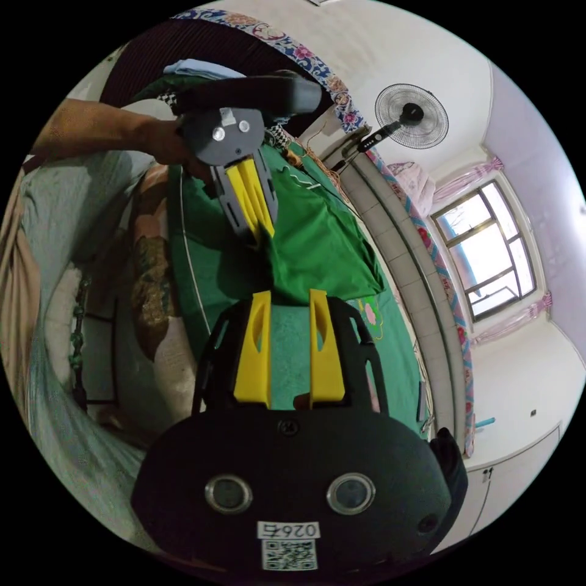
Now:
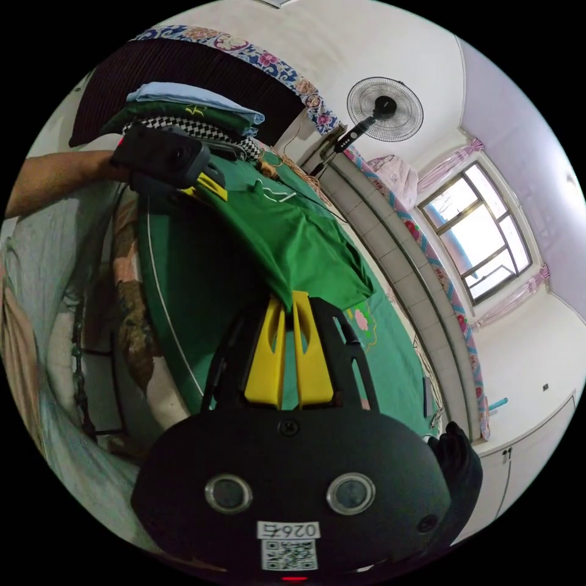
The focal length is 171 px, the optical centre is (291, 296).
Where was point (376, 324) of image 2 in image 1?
[383, 321]
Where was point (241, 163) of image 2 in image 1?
[268, 148]
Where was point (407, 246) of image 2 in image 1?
[417, 252]
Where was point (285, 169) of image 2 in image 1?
[309, 161]
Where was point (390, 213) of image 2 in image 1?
[405, 218]
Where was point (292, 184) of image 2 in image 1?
[314, 175]
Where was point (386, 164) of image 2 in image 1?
[405, 170]
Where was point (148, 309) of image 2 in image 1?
[171, 266]
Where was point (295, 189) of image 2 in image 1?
[317, 181]
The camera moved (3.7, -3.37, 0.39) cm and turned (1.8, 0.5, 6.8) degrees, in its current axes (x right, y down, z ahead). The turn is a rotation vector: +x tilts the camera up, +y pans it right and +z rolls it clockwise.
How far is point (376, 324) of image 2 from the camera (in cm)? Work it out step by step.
Same point in image 1: (383, 321)
Lens distortion: too large to triangulate
Depth: about 62.2 cm
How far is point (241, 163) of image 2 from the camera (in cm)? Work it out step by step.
Same point in image 1: (268, 148)
Lens distortion: too large to triangulate
Depth: about 58.9 cm
